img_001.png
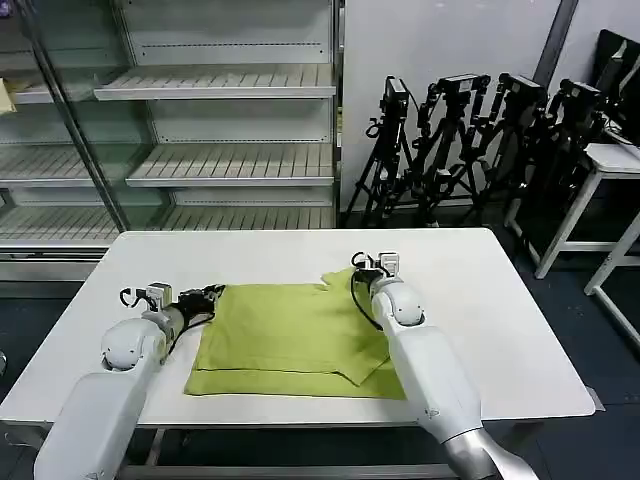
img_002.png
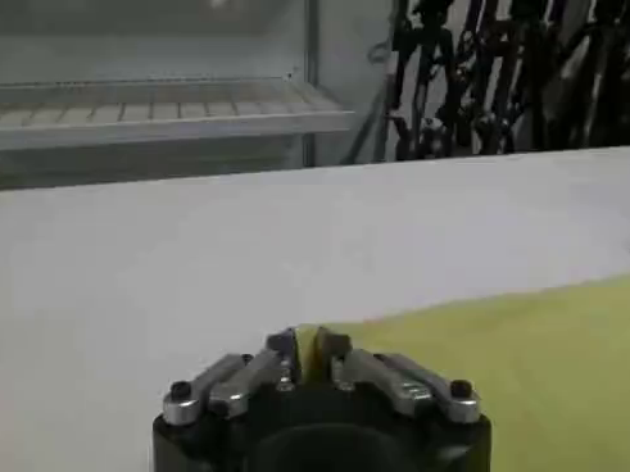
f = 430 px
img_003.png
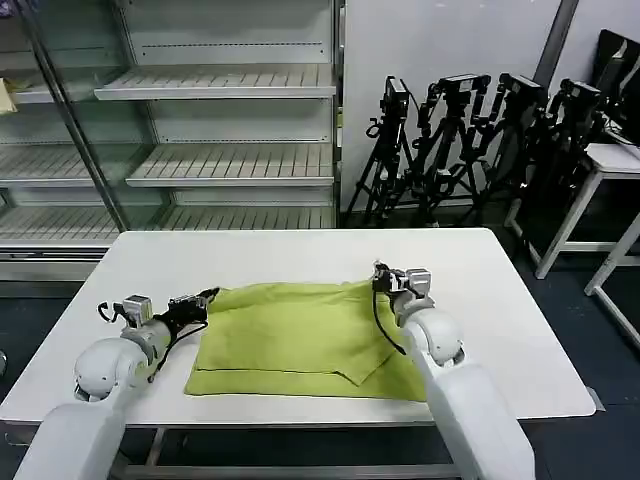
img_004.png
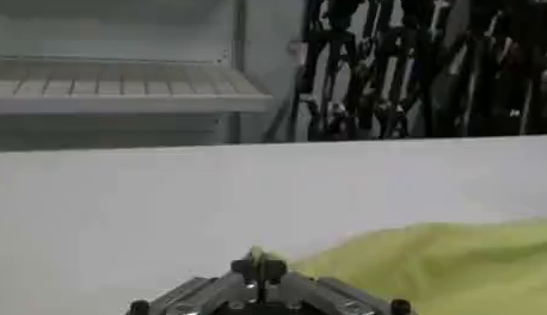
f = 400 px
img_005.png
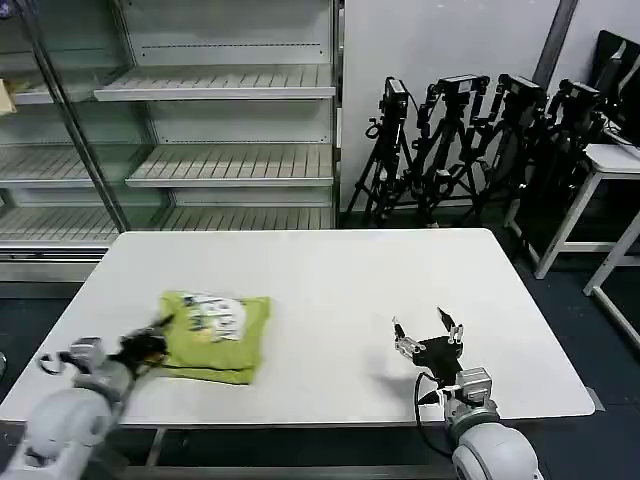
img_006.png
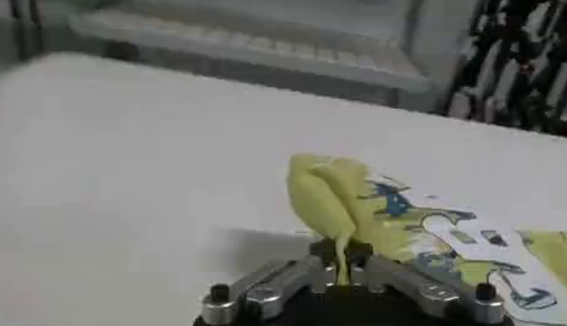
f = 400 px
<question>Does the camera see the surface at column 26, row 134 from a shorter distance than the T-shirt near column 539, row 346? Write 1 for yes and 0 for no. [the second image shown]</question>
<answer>0</answer>
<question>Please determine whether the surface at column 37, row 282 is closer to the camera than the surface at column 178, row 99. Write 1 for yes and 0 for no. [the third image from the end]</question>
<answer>1</answer>
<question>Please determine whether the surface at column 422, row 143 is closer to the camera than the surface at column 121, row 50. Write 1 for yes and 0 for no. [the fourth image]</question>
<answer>1</answer>
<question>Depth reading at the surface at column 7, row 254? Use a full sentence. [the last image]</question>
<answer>The distance between the lens and the surface at column 7, row 254 is 10.1 inches.</answer>
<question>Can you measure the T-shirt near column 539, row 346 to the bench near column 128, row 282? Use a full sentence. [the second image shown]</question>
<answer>The direct distance between the T-shirt near column 539, row 346 and the bench near column 128, row 282 works out to 9.8 inches.</answer>
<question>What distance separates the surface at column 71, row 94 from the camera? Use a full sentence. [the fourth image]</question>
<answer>The distance from the camera to the surface at column 71, row 94 is 33.3 inches.</answer>
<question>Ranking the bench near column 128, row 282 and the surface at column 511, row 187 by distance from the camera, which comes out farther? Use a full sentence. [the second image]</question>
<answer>Of the bench near column 128, row 282 and the surface at column 511, row 187, the one sitting further away is the surface at column 511, row 187.</answer>
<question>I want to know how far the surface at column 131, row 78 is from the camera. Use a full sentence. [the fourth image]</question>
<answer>Along the camera's viewing axis, the surface at column 131, row 78 is 40.1 inches out.</answer>
